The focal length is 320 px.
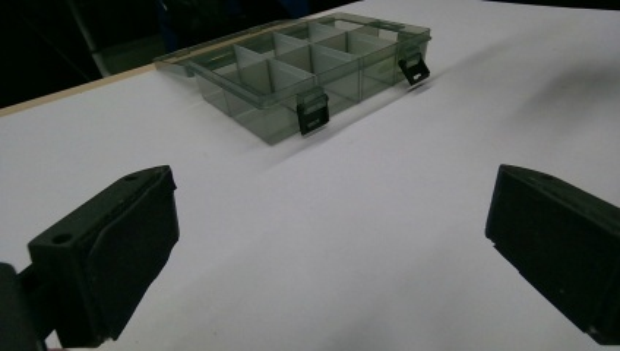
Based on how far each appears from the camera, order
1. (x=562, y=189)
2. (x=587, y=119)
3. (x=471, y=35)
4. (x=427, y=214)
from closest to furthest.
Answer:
1. (x=562, y=189)
2. (x=427, y=214)
3. (x=587, y=119)
4. (x=471, y=35)

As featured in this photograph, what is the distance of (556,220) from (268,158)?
0.19 metres

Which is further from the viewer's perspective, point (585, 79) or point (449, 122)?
point (585, 79)

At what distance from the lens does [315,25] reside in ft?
1.16

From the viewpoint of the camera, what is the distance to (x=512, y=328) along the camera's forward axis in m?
0.13

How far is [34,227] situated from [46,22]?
1.62 meters

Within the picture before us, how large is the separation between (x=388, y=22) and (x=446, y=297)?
11.57 inches

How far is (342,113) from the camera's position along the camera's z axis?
277mm

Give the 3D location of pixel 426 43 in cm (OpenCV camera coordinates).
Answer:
(11.2, -12.8, 30.5)

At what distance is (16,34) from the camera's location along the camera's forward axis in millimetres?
1358

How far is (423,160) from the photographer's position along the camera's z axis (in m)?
0.22

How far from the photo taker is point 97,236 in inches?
2.44

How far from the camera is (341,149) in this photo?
0.770 feet

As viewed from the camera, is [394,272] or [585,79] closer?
[394,272]

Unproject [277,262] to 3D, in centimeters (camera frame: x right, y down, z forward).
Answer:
(-1.7, 4.4, 16.2)

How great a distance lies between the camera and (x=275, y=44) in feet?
1.12

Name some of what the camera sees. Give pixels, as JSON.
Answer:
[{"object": "box", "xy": [315, 66]}]

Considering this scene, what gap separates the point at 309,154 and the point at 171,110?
0.16 m
